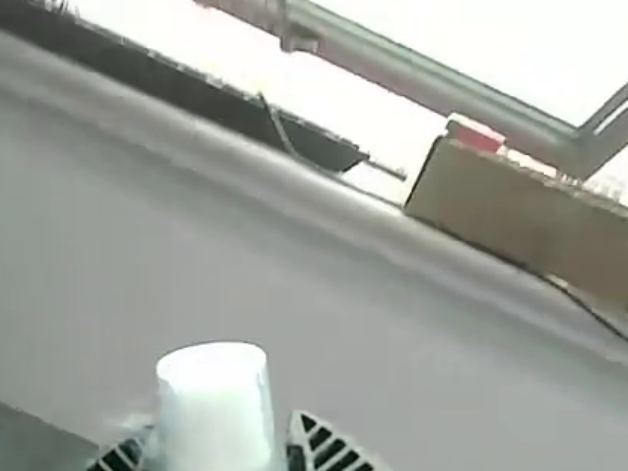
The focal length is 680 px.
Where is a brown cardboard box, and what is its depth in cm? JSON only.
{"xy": [561, 230], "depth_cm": 40.6}
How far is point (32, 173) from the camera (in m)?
0.472
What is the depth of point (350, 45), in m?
0.764
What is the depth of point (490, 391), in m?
0.494
